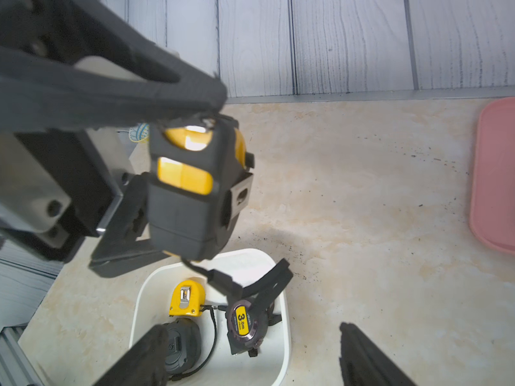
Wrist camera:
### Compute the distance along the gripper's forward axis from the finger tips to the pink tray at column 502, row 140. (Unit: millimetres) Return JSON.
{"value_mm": 246}

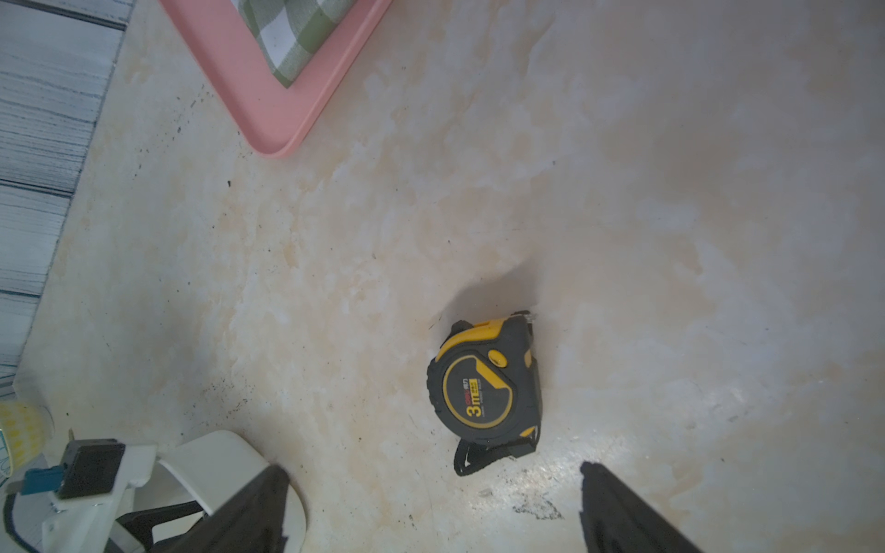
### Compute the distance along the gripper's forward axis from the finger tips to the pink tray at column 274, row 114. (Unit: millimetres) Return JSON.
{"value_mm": 203}

